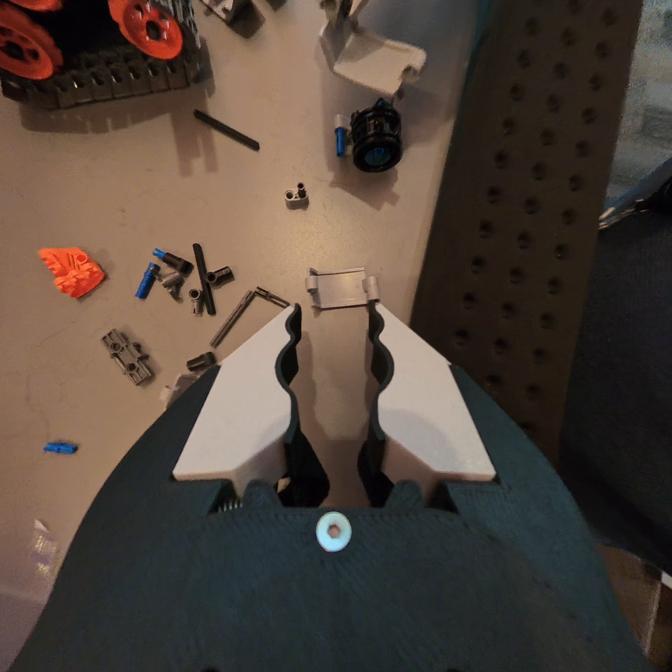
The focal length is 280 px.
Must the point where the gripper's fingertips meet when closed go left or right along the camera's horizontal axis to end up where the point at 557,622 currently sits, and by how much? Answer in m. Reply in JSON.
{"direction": "right", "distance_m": 0.031}

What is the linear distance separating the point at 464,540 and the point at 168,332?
0.624 feet

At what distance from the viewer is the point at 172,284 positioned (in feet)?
0.580

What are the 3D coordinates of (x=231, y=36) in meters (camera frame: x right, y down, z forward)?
(-0.071, -0.204, 0.191)

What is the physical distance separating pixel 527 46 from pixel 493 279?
0.475 feet

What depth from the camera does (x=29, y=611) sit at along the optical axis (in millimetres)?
171

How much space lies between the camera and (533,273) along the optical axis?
0.543 ft

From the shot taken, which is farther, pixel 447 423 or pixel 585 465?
pixel 585 465

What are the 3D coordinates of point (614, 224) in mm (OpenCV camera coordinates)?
(178, -72, 181)

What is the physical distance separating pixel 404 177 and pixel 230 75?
0.136 m

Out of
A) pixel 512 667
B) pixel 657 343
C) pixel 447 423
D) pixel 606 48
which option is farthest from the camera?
pixel 606 48

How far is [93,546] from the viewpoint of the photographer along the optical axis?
51 millimetres

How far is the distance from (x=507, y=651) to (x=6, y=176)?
0.316m

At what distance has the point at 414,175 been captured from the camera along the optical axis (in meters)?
0.189

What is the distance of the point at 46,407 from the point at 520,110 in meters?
0.345

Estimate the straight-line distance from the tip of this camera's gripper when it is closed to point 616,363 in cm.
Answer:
16.6

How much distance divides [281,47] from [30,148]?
0.180m

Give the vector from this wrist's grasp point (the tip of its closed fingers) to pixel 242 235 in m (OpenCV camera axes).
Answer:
(-0.062, -0.051, 0.034)

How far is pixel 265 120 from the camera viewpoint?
0.621ft

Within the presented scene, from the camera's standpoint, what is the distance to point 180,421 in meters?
0.074

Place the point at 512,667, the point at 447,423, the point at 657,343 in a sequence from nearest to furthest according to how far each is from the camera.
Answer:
1. the point at 512,667
2. the point at 447,423
3. the point at 657,343

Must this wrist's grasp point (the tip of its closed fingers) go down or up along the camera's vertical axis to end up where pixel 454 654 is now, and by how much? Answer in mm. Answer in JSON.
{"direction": "down", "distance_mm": 57}

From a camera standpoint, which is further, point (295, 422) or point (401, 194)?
point (401, 194)

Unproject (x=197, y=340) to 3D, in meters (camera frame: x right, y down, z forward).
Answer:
(-0.089, 0.003, 0.182)

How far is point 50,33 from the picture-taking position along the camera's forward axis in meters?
0.180

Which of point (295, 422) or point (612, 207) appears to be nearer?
point (295, 422)

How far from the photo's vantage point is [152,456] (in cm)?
6.5
